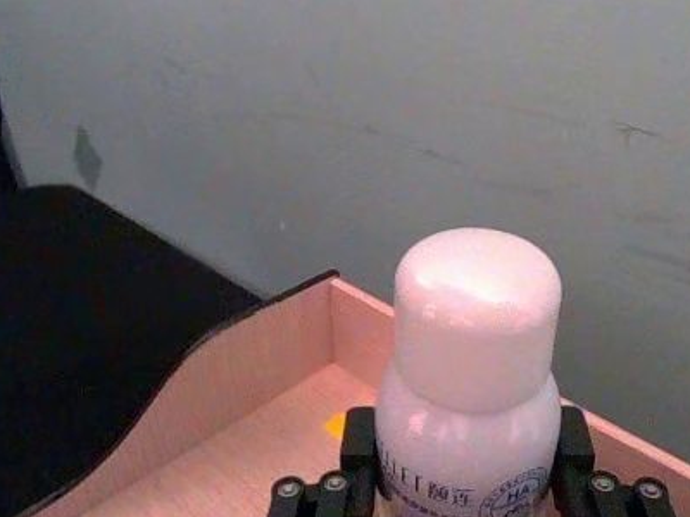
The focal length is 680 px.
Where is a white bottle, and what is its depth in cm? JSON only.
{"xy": [468, 395], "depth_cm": 13.1}
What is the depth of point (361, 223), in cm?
47.1
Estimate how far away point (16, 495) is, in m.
0.39
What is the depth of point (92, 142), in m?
0.72
